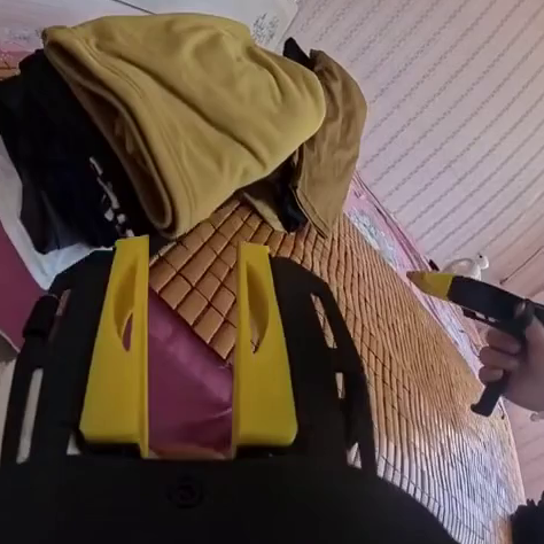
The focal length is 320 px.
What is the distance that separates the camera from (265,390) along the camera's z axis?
0.07m

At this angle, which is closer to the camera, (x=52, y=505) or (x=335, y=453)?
(x=52, y=505)

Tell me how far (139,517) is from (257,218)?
502 millimetres

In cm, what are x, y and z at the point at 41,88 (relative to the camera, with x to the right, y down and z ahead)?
(-19.6, -16.0, 20.3)

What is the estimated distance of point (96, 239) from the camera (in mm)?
249

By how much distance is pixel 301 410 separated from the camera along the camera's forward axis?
71 mm

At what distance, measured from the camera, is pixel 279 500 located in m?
0.05

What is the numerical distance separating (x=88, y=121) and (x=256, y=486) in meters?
0.28

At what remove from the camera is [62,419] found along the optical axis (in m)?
0.06

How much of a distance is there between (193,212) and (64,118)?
14.0 cm

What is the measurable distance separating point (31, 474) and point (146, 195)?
0.23m

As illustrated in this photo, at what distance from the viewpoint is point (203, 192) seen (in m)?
0.27

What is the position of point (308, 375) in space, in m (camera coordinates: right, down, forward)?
(0.009, 0.026, 0.079)

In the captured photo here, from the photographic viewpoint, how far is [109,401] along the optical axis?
0.205 ft

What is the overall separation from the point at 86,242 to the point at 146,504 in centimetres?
26.3

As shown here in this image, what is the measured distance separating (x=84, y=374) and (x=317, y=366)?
0.187 feet

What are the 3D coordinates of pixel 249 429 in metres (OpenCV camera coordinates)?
(-0.004, 0.034, 0.066)

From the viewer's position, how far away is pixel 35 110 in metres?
0.21

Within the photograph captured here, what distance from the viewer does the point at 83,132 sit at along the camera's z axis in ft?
0.71
